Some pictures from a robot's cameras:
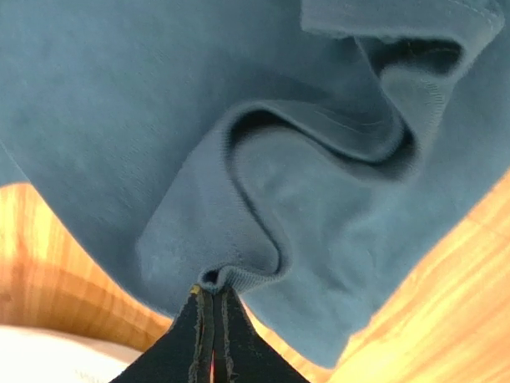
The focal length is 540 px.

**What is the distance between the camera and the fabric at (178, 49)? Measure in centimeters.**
The distance from the camera to the fabric at (178, 49) is 17.9 centimetres.

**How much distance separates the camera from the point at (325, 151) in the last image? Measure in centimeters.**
The point at (325, 151) in the last image sits 17.5 centimetres from the camera.

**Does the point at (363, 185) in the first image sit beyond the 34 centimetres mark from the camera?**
no

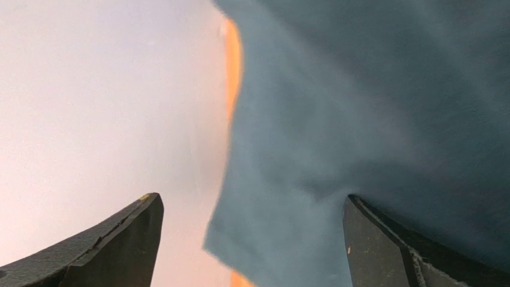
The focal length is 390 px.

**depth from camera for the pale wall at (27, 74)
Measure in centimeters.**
The pale wall at (27, 74) lies at roughly 25.1 centimetres from the camera.

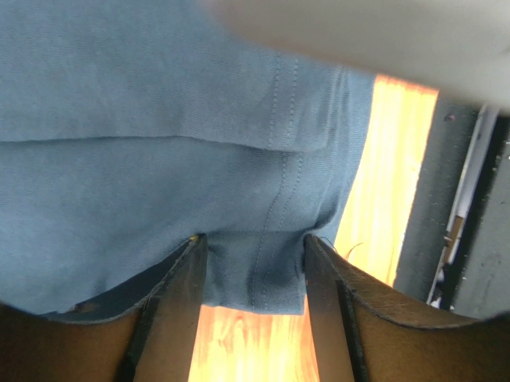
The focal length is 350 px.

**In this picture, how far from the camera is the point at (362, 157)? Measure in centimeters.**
The point at (362, 157) appears at a camera distance of 14.9 centimetres.

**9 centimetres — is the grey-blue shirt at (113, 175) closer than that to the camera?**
no

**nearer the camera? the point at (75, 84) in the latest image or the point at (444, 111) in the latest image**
Between the point at (75, 84) in the latest image and the point at (444, 111) in the latest image, the one that comes first in depth is the point at (75, 84) in the latest image.

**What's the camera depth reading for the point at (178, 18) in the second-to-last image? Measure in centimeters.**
In camera coordinates, the point at (178, 18) in the second-to-last image has a depth of 27.1 centimetres.

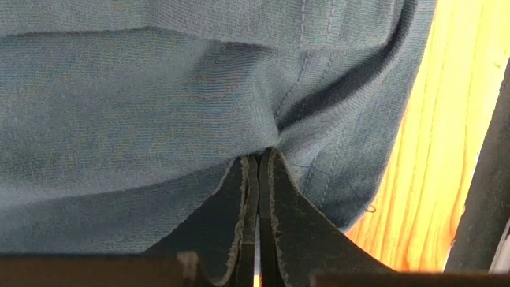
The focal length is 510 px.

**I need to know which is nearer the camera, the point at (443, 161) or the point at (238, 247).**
Looking at the point at (443, 161) and the point at (238, 247), what sits nearer the lens is the point at (238, 247).

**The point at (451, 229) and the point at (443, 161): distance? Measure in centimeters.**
The distance of the point at (451, 229) from the point at (443, 161) is about 3.3 centimetres.

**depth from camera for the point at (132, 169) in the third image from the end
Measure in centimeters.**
The estimated depth of the point at (132, 169) in the third image from the end from the camera is 29.5 centimetres.

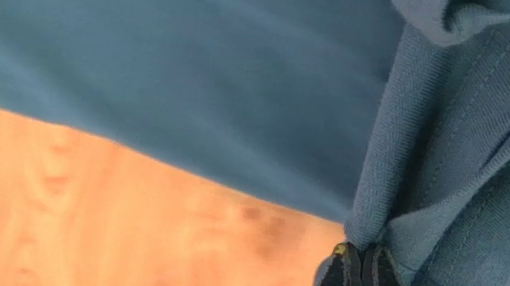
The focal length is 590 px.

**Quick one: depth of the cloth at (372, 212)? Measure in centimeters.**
The cloth at (372, 212) appears at a camera distance of 13.7 centimetres.

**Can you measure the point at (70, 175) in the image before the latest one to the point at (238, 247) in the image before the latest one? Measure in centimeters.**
The Euclidean distance from the point at (70, 175) in the image before the latest one to the point at (238, 247) in the image before the latest one measures 7.5 centimetres.

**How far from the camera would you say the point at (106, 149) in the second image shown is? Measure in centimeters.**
Relative to the camera, the point at (106, 149) in the second image shown sits at a depth of 28.2 centimetres.

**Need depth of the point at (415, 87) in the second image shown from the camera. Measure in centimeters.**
The image puts the point at (415, 87) in the second image shown at a depth of 11.5 centimetres.

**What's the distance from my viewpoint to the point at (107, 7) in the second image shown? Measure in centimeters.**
From where the picture was taken, the point at (107, 7) in the second image shown is about 25.4 centimetres away.

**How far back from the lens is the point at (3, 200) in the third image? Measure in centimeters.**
The distance between the lens and the point at (3, 200) in the third image is 12.8 centimetres.

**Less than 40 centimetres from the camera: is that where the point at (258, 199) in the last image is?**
yes

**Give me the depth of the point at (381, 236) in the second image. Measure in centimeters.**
From the lens, the point at (381, 236) in the second image is about 10.7 centimetres away.

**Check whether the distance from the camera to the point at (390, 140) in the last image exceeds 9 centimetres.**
yes

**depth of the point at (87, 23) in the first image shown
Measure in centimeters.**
The distance from the camera to the point at (87, 23) in the first image shown is 17.8 centimetres.

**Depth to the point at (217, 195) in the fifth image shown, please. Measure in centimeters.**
The camera is separated from the point at (217, 195) in the fifth image shown by 26.5 centimetres.

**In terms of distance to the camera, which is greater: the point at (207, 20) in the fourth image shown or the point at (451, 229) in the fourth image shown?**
Of the point at (207, 20) in the fourth image shown and the point at (451, 229) in the fourth image shown, the more distant from the viewpoint is the point at (451, 229) in the fourth image shown.

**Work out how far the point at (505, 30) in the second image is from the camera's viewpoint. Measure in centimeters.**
The distance between the lens and the point at (505, 30) in the second image is 9.2 centimetres.

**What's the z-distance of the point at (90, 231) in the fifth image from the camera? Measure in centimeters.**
The point at (90, 231) in the fifth image has a depth from the camera of 29.2 centimetres.

